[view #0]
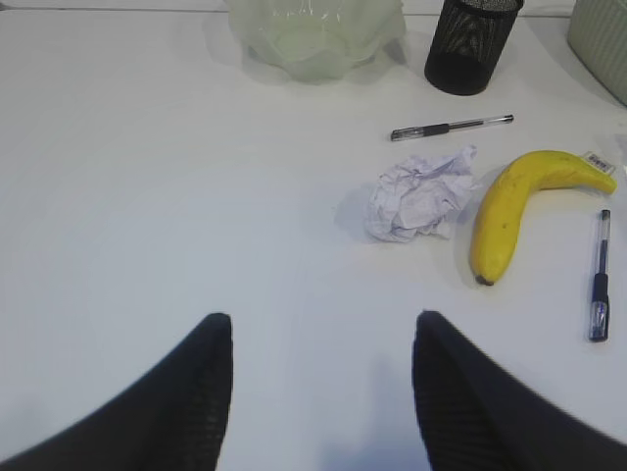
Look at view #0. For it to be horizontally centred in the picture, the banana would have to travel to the left.
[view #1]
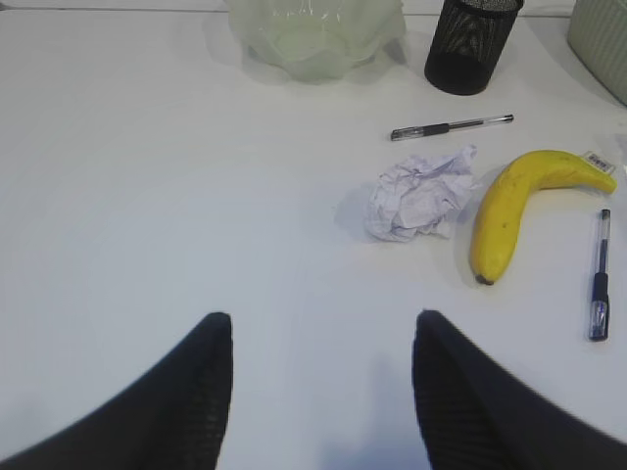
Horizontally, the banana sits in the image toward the right.
